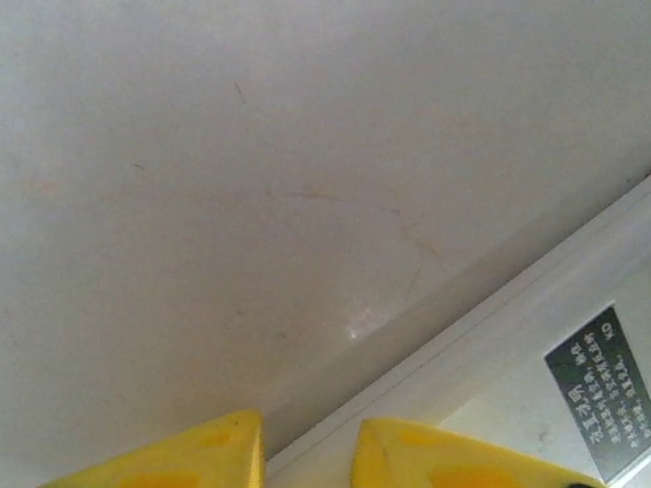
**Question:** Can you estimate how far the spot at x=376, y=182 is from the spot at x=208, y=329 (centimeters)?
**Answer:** I get 4.1 centimeters.

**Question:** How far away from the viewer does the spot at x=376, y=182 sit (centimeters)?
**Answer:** 9.5 centimeters from the camera.

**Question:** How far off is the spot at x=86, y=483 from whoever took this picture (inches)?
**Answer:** About 2.5 inches.

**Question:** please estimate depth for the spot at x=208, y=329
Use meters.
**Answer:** 0.092 meters.

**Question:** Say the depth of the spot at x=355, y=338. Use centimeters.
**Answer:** It's 10.2 centimeters away.

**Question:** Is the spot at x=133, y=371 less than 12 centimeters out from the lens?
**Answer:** Yes.

